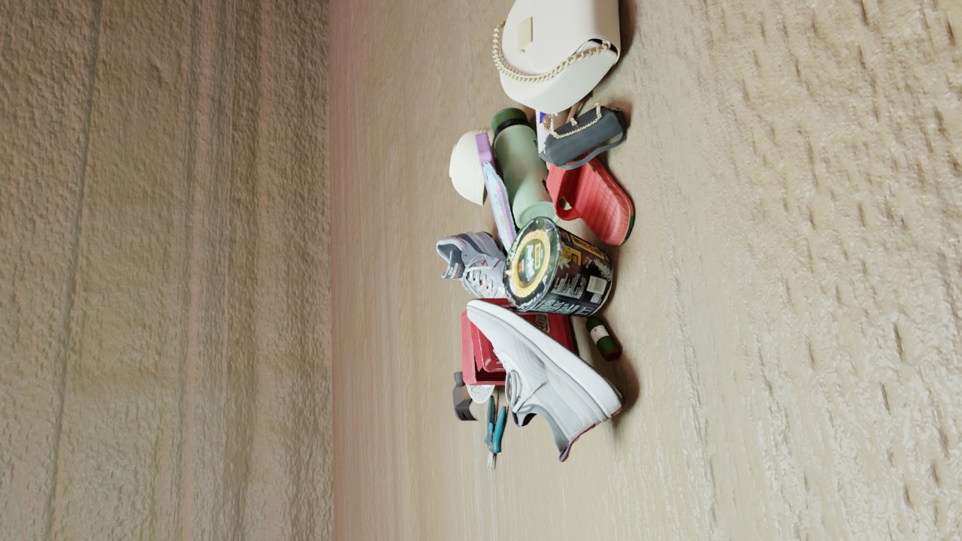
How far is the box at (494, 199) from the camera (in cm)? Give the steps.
Edges: (480, 133), (510, 247)
Physical span across the view ~ 20.5 cm
Span in the image = sqrt((510 - 480)**2 + (247 - 133)**2) = 118 px
Focal length ~ 690 px
Distance from the camera = focal length * physical span / span in the image = 690 * 20.5 / 118 = 119.9 cm
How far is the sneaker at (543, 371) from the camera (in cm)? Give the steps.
Edges: (467, 303), (607, 419)
Physical span across the view ~ 25.4 cm
Span in the image = sqrt((607 - 467)**2 + (419 - 303)**2) = 182 px
Distance from the camera = focal length * physical span / span in the image = 690 * 25.4 / 182 = 96.3 cm
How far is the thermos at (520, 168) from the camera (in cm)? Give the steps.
Edges: (506, 108), (537, 216)
Physical span across the view ~ 19.3 cm
Span in the image = sqrt((537 - 506)**2 + (216 - 108)**2) = 112 px
Distance from the camera = focal length * physical span / span in the image = 690 * 19.3 / 112 = 118.9 cm
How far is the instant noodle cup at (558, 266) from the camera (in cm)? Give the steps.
Edges: (503, 271), (614, 271)
Physical span across the view ~ 15.7 cm
Span in the image = 614 - 503 = 111 px
Distance from the camera = focal length * physical span / span in the image = 690 * 15.7 / 111 = 97.6 cm
